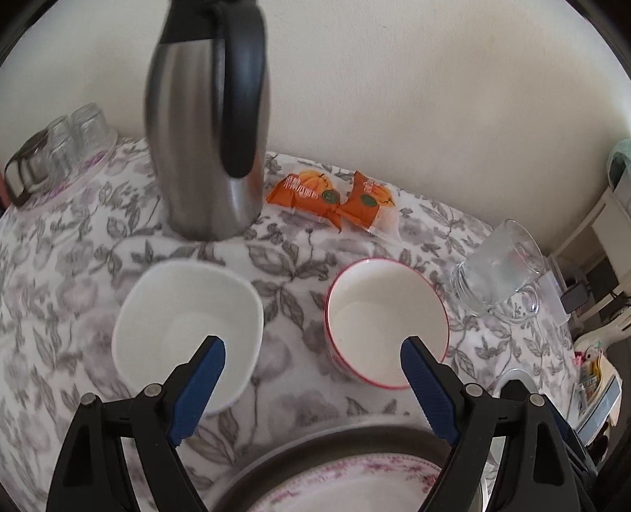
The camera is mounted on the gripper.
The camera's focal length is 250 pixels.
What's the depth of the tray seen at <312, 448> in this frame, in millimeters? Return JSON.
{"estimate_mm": 125}
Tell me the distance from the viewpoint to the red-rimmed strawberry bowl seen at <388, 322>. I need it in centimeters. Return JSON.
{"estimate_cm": 25}
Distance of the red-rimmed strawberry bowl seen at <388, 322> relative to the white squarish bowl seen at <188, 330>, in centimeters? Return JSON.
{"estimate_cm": 20}
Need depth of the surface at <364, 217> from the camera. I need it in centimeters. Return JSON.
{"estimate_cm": 30}
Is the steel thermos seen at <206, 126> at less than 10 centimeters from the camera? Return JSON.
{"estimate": false}
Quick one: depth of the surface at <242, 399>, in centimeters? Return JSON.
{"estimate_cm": 18}
